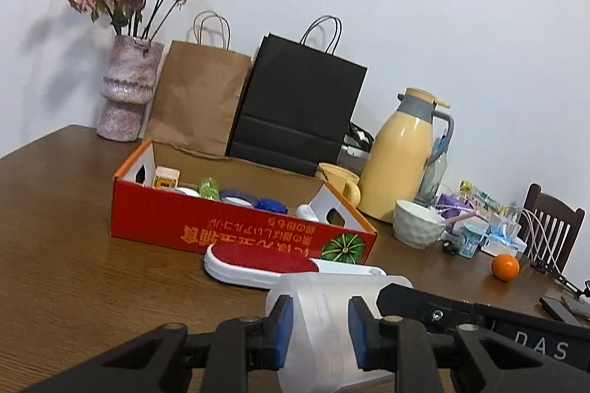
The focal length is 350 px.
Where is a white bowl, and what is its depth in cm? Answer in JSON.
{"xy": [419, 225], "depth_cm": 66.0}
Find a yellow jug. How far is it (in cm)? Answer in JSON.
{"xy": [402, 155], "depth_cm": 74.8}
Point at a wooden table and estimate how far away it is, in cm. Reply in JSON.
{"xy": [46, 281], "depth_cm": 23.9}
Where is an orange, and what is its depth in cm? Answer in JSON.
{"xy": [505, 267], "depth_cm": 66.9}
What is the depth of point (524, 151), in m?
1.127
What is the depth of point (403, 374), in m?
0.071
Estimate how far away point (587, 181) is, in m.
1.304
